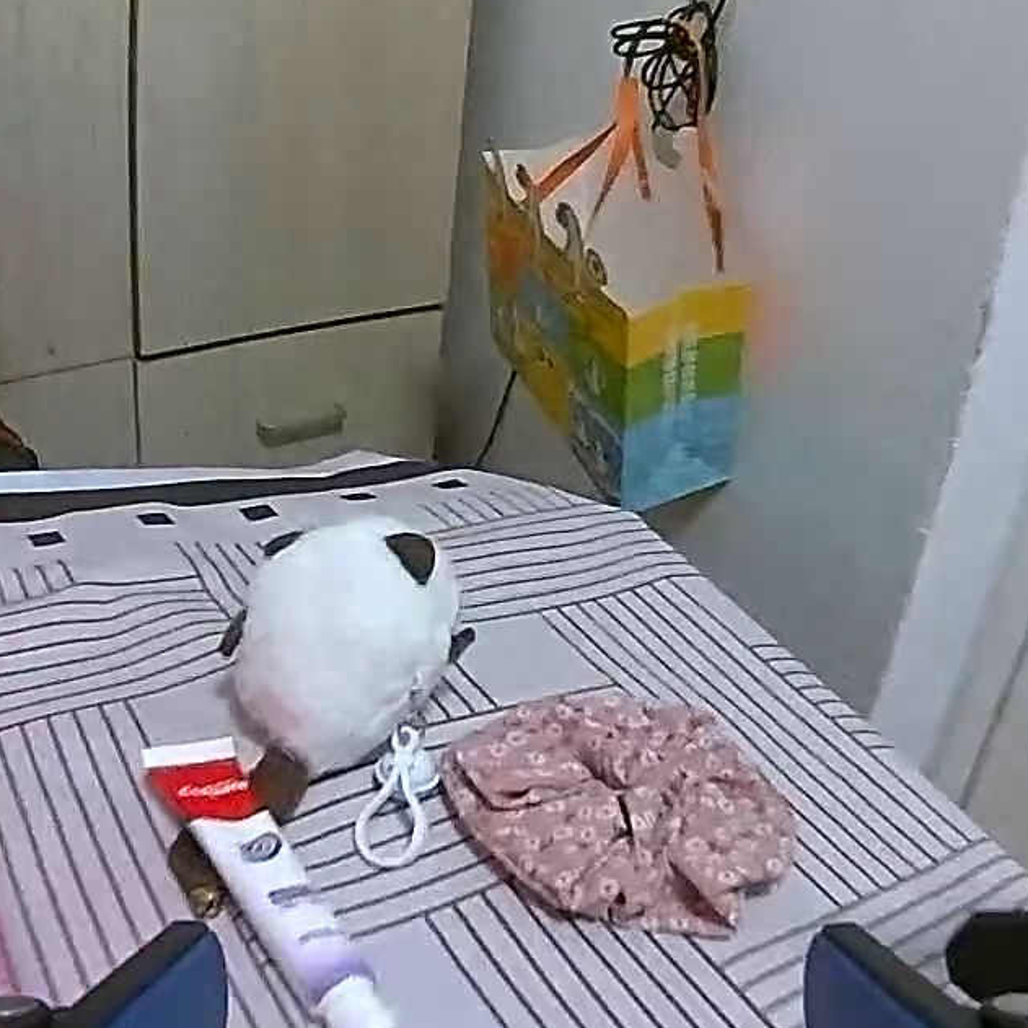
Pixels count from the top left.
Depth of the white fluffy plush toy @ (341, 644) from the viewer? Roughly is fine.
About 39 centimetres.
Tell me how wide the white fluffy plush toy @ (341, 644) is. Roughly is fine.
About 7 centimetres.
